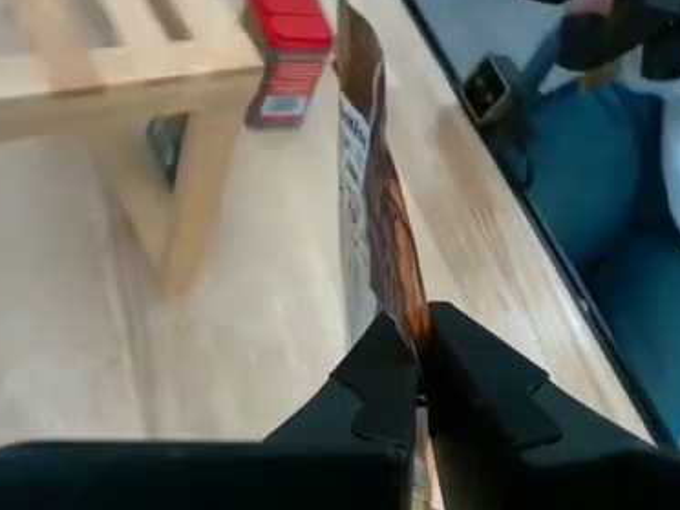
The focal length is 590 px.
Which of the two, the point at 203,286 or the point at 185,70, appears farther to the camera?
the point at 203,286

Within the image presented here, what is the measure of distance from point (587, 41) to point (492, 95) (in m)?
0.15

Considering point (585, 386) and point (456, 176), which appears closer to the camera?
point (585, 386)

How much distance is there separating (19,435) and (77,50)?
190 mm

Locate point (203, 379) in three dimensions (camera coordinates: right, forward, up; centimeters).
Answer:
(-7.4, 32.7, -6.8)

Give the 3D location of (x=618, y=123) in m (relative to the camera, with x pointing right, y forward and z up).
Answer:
(0.370, 0.767, 0.175)

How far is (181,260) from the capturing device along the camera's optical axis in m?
0.31

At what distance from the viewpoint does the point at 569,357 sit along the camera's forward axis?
0.43 meters

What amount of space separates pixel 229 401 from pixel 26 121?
0.636 feet

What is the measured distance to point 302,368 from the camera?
0.35 metres

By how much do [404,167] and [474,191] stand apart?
0.06 metres

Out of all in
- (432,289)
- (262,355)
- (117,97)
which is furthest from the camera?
(432,289)

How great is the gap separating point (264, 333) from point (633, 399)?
275mm

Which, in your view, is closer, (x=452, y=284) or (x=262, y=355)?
(x=262, y=355)

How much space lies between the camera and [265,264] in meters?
0.38

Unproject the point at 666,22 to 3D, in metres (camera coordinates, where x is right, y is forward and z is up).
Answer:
(0.181, 0.318, 0.129)

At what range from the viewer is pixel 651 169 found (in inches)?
29.27

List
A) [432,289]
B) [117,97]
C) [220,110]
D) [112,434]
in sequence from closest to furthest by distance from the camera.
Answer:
[117,97] < [220,110] < [112,434] < [432,289]

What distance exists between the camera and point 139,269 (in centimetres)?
34.8

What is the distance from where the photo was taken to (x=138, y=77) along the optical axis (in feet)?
0.62

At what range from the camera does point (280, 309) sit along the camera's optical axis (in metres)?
0.37

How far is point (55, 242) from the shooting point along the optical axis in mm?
339

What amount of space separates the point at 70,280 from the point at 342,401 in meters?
0.30
